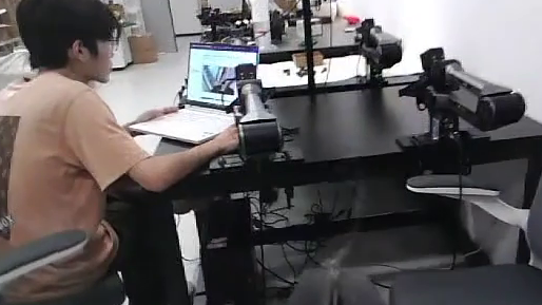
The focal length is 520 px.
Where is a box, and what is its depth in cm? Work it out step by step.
Pixel: (143, 48)
Edge pixels: (131, 51), (155, 46)
Span in pixels = √((155 − 131)² + (51 − 46)²) = 25 px
Physical span ≈ 30.3 cm
Depth = focal length × physical span ÷ span in pixels = 520 × 30.3 ÷ 25 = 630.2 cm
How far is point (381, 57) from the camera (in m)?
1.986
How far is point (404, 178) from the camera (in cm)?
147.1
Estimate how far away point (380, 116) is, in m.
1.779
